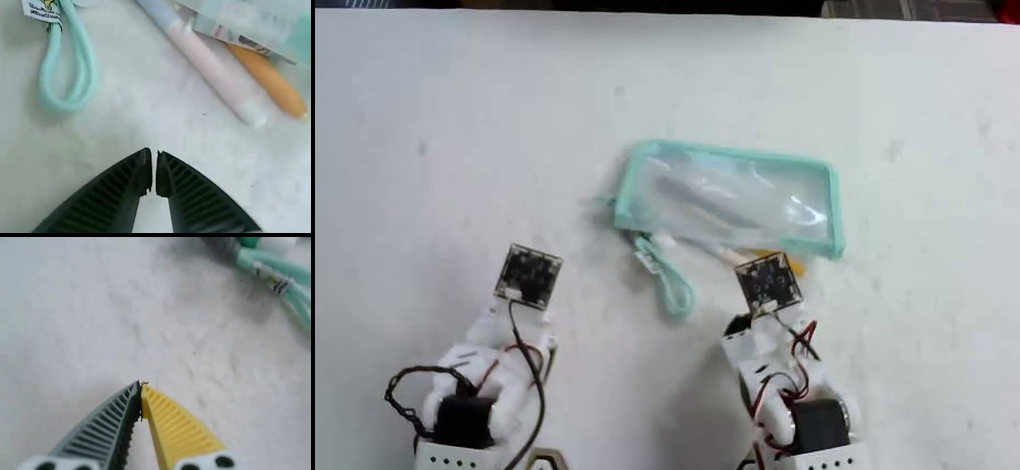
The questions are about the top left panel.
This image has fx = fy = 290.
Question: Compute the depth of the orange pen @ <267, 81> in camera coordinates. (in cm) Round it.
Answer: About 16 centimeters.

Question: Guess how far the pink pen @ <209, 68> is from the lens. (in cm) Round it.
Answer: About 16 centimeters.

